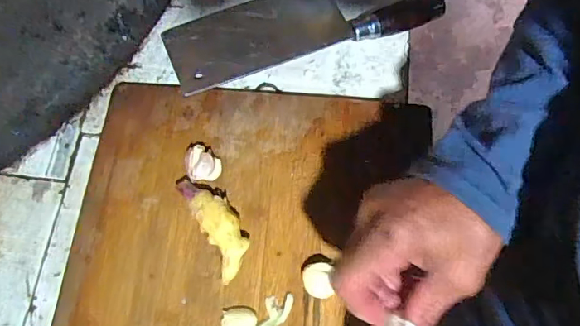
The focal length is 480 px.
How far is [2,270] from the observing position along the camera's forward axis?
0.435 meters

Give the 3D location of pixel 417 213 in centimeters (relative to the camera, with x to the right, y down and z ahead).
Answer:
(7.4, 2.9, 27.9)

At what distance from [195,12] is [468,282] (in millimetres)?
412

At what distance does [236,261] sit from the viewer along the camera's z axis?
40.4 cm

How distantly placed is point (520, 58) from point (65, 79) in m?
0.410

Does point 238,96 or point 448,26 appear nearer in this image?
point 238,96

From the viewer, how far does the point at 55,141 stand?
0.482 meters

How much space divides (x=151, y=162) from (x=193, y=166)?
0.046 metres

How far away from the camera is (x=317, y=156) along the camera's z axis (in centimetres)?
45.3

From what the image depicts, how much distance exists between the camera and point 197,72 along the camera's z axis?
49.0cm

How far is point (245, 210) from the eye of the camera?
436 millimetres

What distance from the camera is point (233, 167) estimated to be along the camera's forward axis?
45.0cm

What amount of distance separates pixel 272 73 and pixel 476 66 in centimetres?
110.0

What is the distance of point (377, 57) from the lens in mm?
512

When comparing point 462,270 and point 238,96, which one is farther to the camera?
point 238,96

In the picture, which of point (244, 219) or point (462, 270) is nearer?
point (462, 270)

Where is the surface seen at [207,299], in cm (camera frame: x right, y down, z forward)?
(-7.1, 11.8, 41.0)

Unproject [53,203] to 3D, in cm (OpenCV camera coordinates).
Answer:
(-22.7, 3.9, 45.9)

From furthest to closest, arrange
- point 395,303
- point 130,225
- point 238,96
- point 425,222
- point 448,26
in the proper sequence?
point 448,26 > point 238,96 > point 130,225 > point 395,303 > point 425,222

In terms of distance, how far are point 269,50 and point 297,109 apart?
0.075 m

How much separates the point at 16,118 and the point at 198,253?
0.226 metres

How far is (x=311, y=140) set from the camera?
458 millimetres

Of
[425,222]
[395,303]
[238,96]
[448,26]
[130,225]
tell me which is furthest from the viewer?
[448,26]
